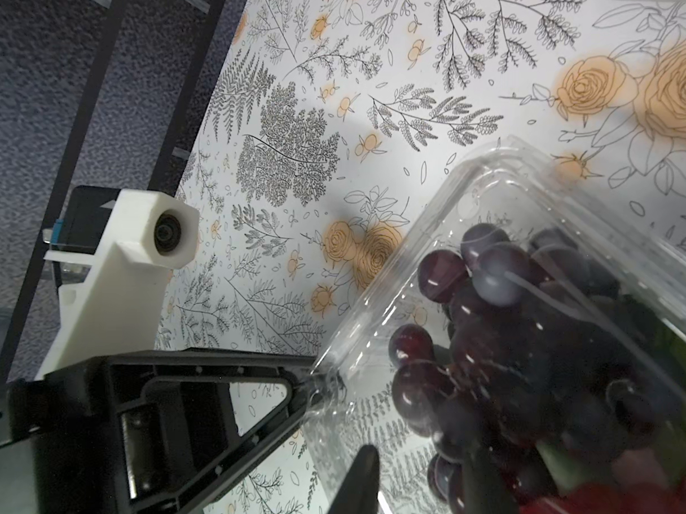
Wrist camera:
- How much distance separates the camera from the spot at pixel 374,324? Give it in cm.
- Roughly 22.8 cm
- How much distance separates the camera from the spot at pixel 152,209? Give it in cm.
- Roughly 18.4 cm
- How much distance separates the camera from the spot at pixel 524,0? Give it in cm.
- Roughly 18.5 cm
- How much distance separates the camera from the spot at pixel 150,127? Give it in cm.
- Roughly 52.5 cm
